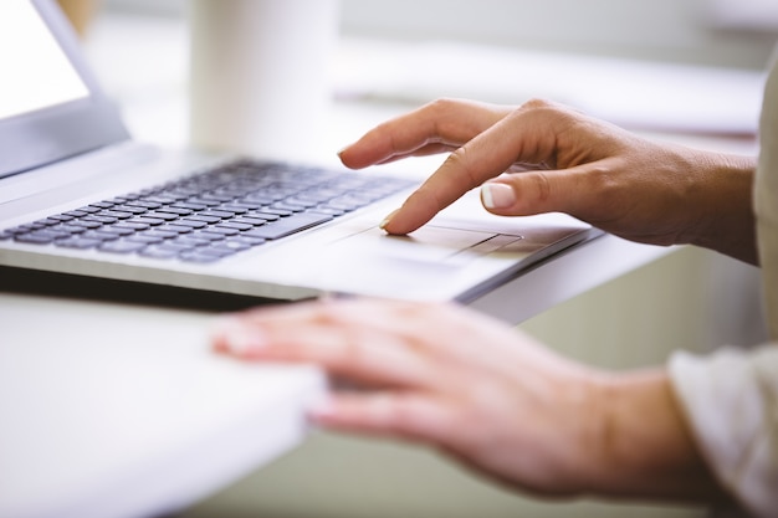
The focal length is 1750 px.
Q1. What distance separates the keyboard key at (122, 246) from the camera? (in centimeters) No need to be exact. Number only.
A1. 67

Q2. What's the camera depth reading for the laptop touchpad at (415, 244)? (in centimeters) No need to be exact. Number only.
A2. 71

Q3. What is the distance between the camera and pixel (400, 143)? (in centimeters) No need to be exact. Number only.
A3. 84

